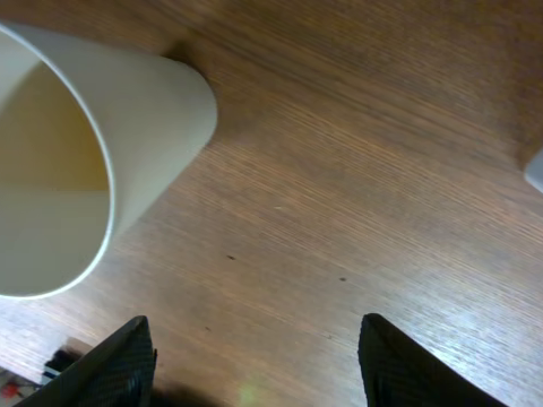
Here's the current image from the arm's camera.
At what distance from the camera does pixel (520, 270) appear?
about 27.4 cm
Figure out whether pixel (264, 338) or pixel (420, 355) is nearer the camera.
pixel (420, 355)
Would you say pixel (529, 231) or pixel (290, 372) is farther from the camera?
pixel (290, 372)
Could you estimate how far pixel (454, 223) is from the camera?
about 26.8 cm
Could you check if pixel (156, 133) is closer to the camera than 40 cm? Write 1 for yes and 0 for no.
1
How far is pixel (420, 355) to pixel (156, 133)?
about 12.4 cm
Pixel (290, 372) to pixel (264, 338), how far?
about 4.3 cm
